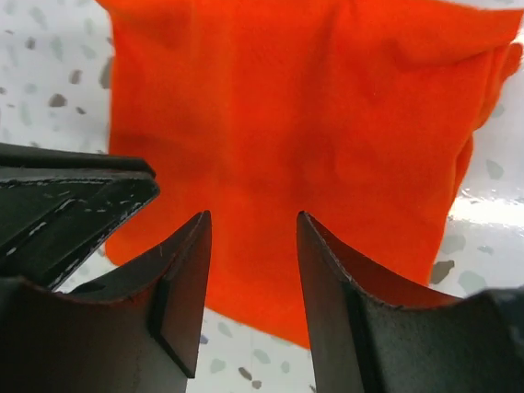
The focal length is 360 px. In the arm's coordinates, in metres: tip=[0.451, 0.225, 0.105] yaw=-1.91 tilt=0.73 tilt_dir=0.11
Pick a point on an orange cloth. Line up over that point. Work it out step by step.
Orange cloth: at (333, 102)
Going straight down, the gripper lands at: (292, 186)
Offset right in the image ≈ 0.021 m
Offset up in the image ≈ 0.047 m
Image right, in the arm's axes = (cos(yaw), sin(yaw)) = (cos(-1.91), sin(-1.91)) = (-0.333, -0.943)
Image up, in the arm's axes = (-sin(yaw), cos(yaw)) = (0.943, -0.333)
Move = offset right × image right + offset up × image up = 0.021 × (-0.333, -0.943) + 0.047 × (0.943, -0.333) = (0.037, -0.035) m
New position = tip + move = (0.451, 0.225) + (0.037, -0.035) = (0.488, 0.190) m
Length of the move = √(0.037² + (-0.035)²) = 0.051 m
Lined up already (within 0.02 m)? 0.051 ≥ 0.02, so no
